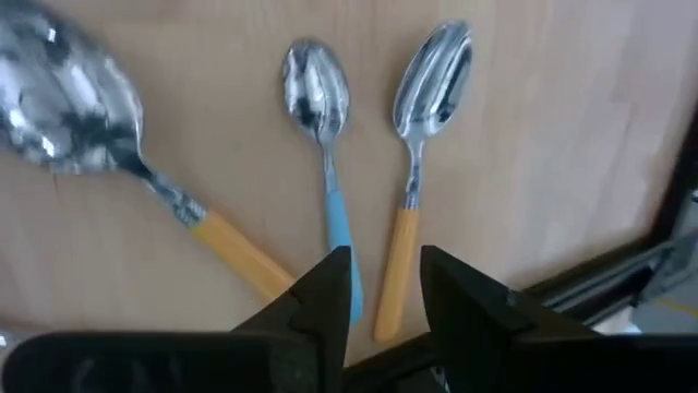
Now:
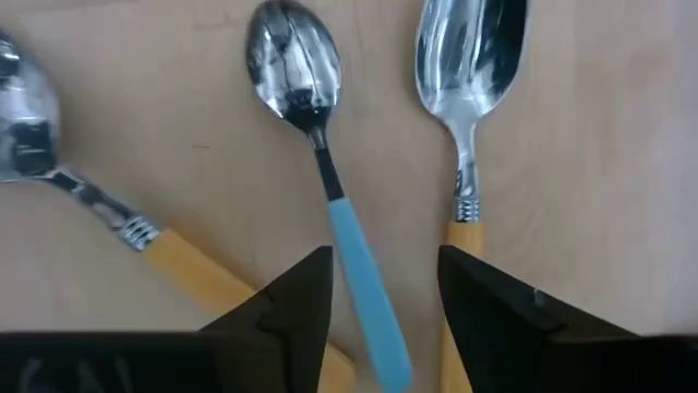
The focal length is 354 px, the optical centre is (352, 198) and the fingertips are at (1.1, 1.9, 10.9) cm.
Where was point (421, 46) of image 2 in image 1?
[402, 92]
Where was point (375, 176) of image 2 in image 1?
[356, 173]
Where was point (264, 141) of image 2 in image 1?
[284, 140]
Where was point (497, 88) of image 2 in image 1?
[442, 120]
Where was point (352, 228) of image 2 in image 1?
[340, 213]
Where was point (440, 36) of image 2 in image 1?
[415, 88]
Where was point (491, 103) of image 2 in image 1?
[436, 127]
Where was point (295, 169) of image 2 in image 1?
[303, 164]
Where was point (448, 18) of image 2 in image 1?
[423, 78]
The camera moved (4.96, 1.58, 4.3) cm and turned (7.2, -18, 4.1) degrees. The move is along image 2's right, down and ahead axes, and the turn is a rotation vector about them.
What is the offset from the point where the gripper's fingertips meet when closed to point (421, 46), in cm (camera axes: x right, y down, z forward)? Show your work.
Same point in image 1: (402, 92)
Lens distortion: small
Without the rotation = (402, 92) rotated by (-7.2, 18, -4.1) degrees = (514, 124)
Disparity in x = 514 − 421 = 93 px
Pixels from centre = 514 − 352 = 162 px
Depth = (focal length × move right − pixels from centre × move ahead) ÷ disparity = (354 × 4.96 − 162 × 4.3) ÷ 93 = (1755.84 − 696.6) ÷ 93 = 1059.24 ÷ 93 = 11.4 cm
Right of the camera = (x − centre x) × depth ÷ focal length = (421 − 352) × 11.4 ÷ 354 = 2.2 cm
Down from the camera = (y − centre y) × depth ÷ focal length = (46 − 198) × 11.4 ÷ 354 = -4.9 cm
Offset = (right, down, depth) − fingertips = (2.2, -4.9, 11.4) − (1.1, 1.9, 10.9) = (1.1, -6.8, 0.5) cm
Between the fingers? no
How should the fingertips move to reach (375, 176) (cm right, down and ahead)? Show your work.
Same point in image 1: (356, 173)
Lens distortion: small
Without the rotation = (356, 173) rotated by (-7.2, 18, -4.1) degrees = (471, 213)
Disparity in x = 471 − 375 = 96 px
Pixels from centre = 471 − 352 = 119 px
Depth = (focal length × move right − pixels from centre × move ahead) ÷ disparity = (354 × 4.96 − 119 × 4.3) ÷ 96 = (1755.84 − 511.7) ÷ 96 = 1244.14 ÷ 96 = 13.0 cm
Right of the camera = (x − centre x) × depth ÷ focal length = (375 − 352) × 13.0 ÷ 354 = 0.8 cm
Down from the camera = (y − centre y) × depth ÷ focal length = (176 − 198) × 13.0 ÷ 354 = -0.8 cm
Offset = (right, down, depth) − fingertips = (0.8, -0.8, 13.0) − (1.1, 1.9, 10.9) = (-0.3, -2.7, 2.1) cm
Between the fingers? no
